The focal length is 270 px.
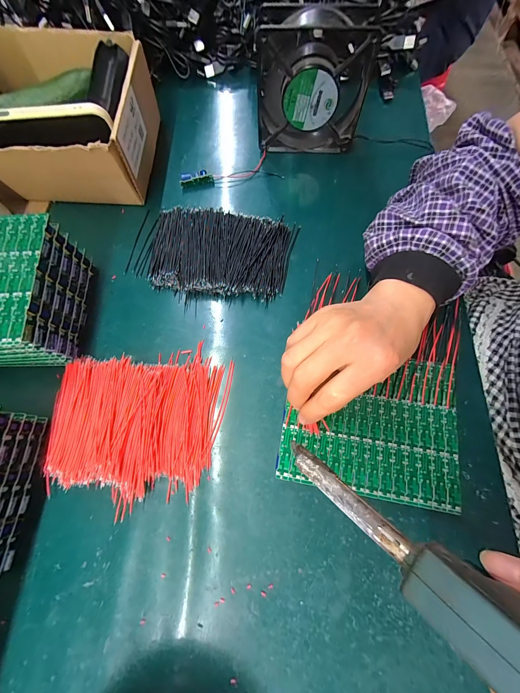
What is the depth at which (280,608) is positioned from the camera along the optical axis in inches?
8.54

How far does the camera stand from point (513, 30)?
4.591 ft

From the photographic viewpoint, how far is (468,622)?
0.115m

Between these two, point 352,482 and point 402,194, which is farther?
point 402,194

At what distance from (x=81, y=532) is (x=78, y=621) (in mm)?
62

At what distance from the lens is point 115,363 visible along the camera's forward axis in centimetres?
26.5

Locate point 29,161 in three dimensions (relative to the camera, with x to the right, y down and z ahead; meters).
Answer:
(-0.238, -0.191, 0.283)

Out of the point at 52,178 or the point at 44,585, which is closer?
the point at 44,585

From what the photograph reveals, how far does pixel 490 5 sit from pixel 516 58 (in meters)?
1.271

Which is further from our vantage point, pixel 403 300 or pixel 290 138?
pixel 290 138

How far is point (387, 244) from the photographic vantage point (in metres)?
0.260

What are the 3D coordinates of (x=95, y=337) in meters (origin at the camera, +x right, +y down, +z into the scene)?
(-0.176, -0.010, 0.293)

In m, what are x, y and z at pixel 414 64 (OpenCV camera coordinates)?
(0.226, -0.413, 0.400)

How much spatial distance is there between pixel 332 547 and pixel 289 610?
0.056m

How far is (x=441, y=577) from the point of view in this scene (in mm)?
126

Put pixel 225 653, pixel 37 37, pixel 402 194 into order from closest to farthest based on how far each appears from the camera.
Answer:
1. pixel 225 653
2. pixel 402 194
3. pixel 37 37

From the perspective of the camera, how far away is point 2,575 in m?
0.221

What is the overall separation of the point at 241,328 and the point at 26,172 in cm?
29.1

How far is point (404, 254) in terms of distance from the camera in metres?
0.250

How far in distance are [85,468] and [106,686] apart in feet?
0.510

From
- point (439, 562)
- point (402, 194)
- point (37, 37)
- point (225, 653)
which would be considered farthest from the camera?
point (37, 37)

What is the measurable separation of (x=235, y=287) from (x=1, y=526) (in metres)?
0.285

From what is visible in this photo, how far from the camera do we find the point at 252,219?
32.1 centimetres
